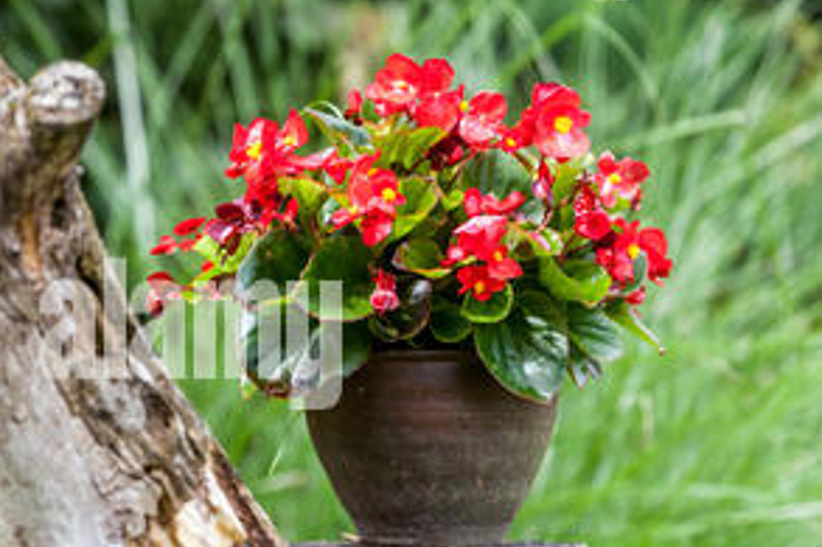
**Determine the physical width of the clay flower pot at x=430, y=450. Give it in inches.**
4.5

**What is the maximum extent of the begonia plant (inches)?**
9.4

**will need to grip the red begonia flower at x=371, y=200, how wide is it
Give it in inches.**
1.3

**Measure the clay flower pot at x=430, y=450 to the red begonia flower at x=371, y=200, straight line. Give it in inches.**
5.3

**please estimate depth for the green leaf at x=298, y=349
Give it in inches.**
39.9

